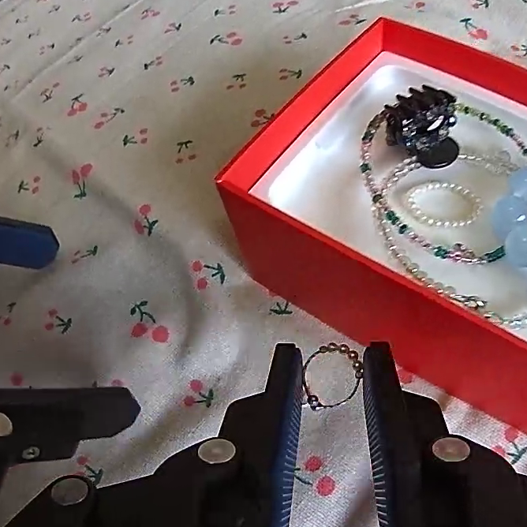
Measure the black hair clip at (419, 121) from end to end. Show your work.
Real span: about 2.4 cm
Endpoints: (417, 88), (423, 166)
Span in the image = sqrt((423 - 417)^2 + (166 - 88)^2) = 78 px
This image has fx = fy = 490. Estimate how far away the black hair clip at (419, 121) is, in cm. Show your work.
Depth = focal length * real span / span in the image = 490 * 2.4 / 78 = 15.1 cm
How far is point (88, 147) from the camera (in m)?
0.206
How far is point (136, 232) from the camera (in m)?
0.178
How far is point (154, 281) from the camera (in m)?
0.170
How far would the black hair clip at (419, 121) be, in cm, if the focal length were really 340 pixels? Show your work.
Depth = focal length * real span / span in the image = 340 * 2.4 / 78 = 10.5 cm
